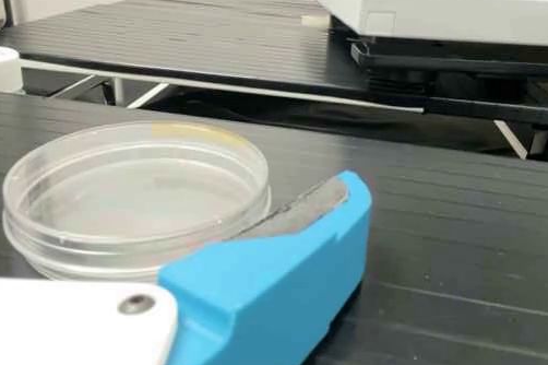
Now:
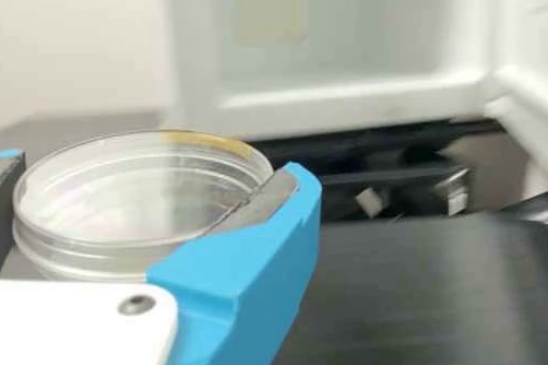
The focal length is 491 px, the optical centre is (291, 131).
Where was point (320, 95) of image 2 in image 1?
[541, 1]
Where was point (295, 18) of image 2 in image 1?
out of view
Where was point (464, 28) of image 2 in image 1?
out of view
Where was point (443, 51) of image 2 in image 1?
out of view
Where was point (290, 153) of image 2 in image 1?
[483, 67]
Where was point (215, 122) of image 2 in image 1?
[404, 14]
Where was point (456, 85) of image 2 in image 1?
out of view
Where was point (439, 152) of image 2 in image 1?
out of view
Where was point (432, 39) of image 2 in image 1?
out of view
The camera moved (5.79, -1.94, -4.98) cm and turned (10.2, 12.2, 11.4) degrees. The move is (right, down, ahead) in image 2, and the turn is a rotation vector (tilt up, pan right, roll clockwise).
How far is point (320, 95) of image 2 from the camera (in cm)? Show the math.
Match in image 1: (541, 1)
Lens distortion: small
Without the rotation = (541, 1) rotated by (-10.2, -12.2, -11.4) degrees = (396, 65)
Parallax in x = 396 - 320 = 76 px
Pixels from centre = 396 - 291 = 105 px
Depth = (focal length × move right - pixels from centre × move ahead) / parallax = (491 × 5.79 - 105 × (-4.98)) / 76 = (2842.89 - (-522.9)) / 76 = 3365.79 / 76 = 44.3 cm
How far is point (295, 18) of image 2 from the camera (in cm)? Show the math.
Match in image 1: out of view, so can't triangulate
Depth by eye ≈ 66.3 cm
